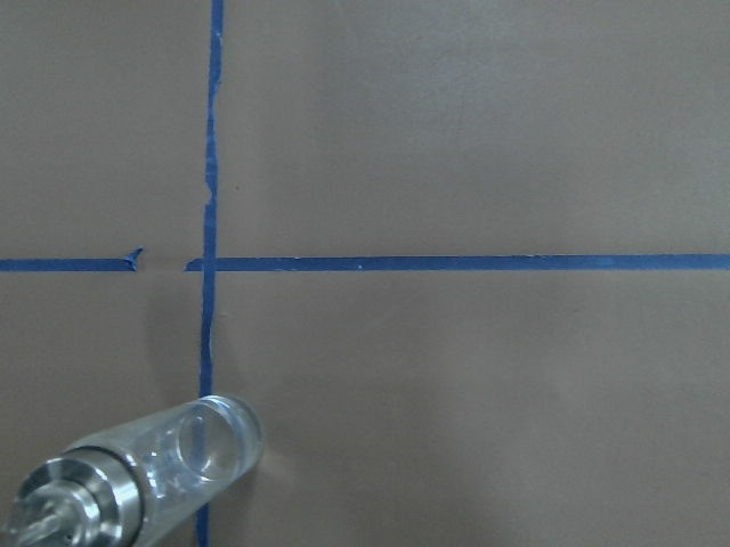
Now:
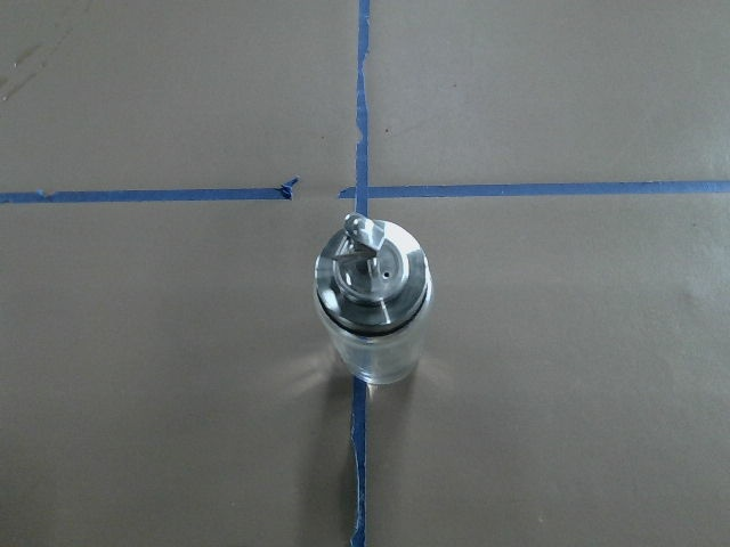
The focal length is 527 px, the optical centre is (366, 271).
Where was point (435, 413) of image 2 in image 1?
[274, 509]
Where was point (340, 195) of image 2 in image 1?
[186, 268]
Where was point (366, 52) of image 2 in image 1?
[218, 84]
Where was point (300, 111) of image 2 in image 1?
[144, 163]
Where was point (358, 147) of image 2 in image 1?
[206, 209]
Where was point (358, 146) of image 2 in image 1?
[206, 208]
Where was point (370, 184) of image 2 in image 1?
[218, 254]
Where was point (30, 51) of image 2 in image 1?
out of view
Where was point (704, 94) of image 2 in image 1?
[619, 134]
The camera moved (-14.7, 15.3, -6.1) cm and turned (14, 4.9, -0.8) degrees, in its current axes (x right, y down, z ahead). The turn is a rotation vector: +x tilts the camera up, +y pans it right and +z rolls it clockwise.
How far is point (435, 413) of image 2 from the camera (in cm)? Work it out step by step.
In image 1: (274, 509)
Lens distortion: small
Corrected for the turn = (274, 509) rotated by (-14, -4.9, 0.8) degrees = (202, 693)
Shift in y = 693 - 413 = 280 px
Pixels from centre = 693 - 271 = 422 px
Depth = (focal length * move down - pixels from centre * move ahead) / shift = (527 * 15.3 - 422 * (-6.1)) / 280 = (8063.1 - (-2574.2)) / 280 = 10637.3 / 280 = 38.0 cm
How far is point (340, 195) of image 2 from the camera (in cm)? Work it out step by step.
In image 1: (186, 268)
Lens distortion: small
Corrected for the turn = (186, 268) rotated by (-14, -4.9, 0.8) degrees = (127, 398)
Shift in x = 127 - 340 = -213 px
Pixels from centre = 127 - 366 = -239 px
Depth = (focal length * move right - pixels from centre * move ahead) / shift = (527 * (-14.7) - (-239) * (-6.1)) / (-213) = (-7746.9 - 1457.9) / (-213) = -9204.8 / (-213) = 43.2 cm
